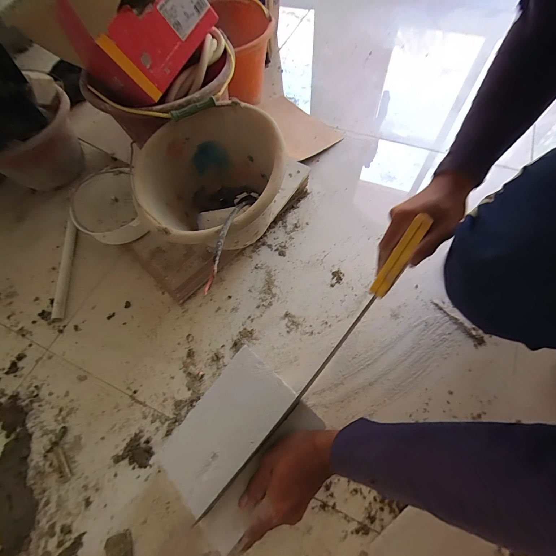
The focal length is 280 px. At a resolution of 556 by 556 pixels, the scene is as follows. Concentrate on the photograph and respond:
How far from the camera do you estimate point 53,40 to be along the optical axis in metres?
0.490

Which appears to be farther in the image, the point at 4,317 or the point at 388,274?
the point at 4,317

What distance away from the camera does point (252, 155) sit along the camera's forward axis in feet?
1.773

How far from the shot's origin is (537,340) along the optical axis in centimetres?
24.5

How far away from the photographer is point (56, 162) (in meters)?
0.658

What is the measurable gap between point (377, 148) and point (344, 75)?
344 mm

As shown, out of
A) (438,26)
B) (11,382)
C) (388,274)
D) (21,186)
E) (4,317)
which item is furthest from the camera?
(438,26)

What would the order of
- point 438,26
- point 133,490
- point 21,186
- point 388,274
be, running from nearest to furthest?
1. point 388,274
2. point 133,490
3. point 21,186
4. point 438,26

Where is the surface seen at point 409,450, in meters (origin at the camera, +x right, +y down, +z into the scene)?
(0.125, 0.163, 0.263)

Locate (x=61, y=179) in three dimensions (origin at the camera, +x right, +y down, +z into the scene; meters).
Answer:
(-0.550, -0.251, 0.706)

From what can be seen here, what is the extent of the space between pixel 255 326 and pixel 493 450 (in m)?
0.380

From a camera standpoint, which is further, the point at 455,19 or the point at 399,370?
the point at 455,19

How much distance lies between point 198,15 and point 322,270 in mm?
483

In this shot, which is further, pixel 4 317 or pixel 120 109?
pixel 4 317

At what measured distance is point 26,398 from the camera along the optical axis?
49.4 cm

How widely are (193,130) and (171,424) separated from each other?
19.79 inches

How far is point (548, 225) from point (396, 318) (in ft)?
0.977

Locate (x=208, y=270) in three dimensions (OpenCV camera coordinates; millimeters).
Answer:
(-139, -15, 560)

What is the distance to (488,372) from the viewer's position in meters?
0.477

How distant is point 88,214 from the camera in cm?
53.7

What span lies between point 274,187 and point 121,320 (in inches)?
15.85

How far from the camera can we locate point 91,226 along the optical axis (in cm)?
54.1

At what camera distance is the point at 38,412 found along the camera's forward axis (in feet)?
1.588
